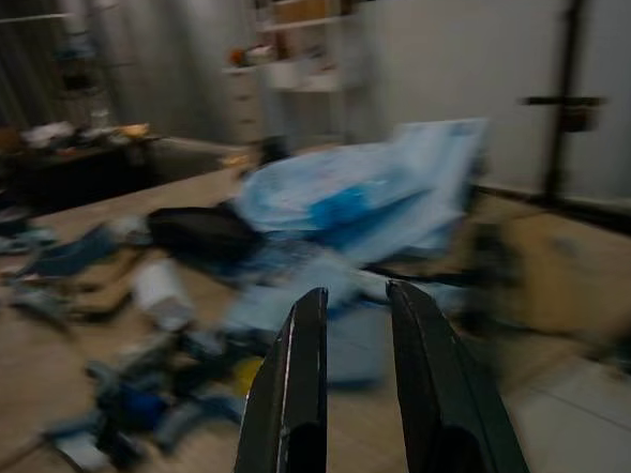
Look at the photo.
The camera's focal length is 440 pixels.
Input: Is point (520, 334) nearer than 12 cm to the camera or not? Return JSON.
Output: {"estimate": false}
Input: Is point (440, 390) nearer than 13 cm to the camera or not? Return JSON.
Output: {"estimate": true}
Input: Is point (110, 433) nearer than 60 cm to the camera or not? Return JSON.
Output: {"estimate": true}
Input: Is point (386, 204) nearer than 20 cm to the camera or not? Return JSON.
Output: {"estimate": false}
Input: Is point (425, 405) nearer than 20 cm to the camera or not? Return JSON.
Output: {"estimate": true}
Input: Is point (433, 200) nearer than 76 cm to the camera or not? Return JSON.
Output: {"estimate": true}
